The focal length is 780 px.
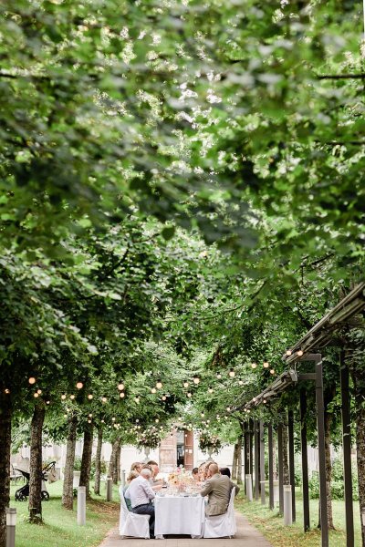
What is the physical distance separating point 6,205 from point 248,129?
187cm

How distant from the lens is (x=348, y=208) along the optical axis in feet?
17.1

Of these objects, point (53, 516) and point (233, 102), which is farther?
point (53, 516)

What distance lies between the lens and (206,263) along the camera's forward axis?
11227 mm

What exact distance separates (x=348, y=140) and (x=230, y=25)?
3.80 ft

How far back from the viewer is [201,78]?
17.4 ft

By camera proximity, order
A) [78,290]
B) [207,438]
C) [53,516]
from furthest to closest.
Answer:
[207,438]
[53,516]
[78,290]

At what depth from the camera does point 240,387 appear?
2891 centimetres

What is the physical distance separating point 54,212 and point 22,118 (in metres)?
0.91

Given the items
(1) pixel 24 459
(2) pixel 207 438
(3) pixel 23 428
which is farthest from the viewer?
(2) pixel 207 438

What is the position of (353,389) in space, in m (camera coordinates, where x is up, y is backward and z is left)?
(-2.08, -13.89, -3.06)

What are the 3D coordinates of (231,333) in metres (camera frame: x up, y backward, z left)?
(-1.06, -13.76, -0.86)

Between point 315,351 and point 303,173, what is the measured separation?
32.1ft

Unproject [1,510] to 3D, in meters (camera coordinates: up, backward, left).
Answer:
(-4.09, -13.36, 3.11)

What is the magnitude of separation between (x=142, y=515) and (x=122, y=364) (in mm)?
5532

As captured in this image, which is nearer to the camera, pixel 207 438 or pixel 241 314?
pixel 241 314

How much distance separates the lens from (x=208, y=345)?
17500mm

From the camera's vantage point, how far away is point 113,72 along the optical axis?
512 cm

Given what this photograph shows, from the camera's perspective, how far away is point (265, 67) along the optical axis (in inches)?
183

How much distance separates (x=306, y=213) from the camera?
5621mm

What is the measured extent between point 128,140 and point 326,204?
1.37 meters

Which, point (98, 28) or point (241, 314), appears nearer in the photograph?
point (98, 28)

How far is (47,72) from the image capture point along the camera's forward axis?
196 inches
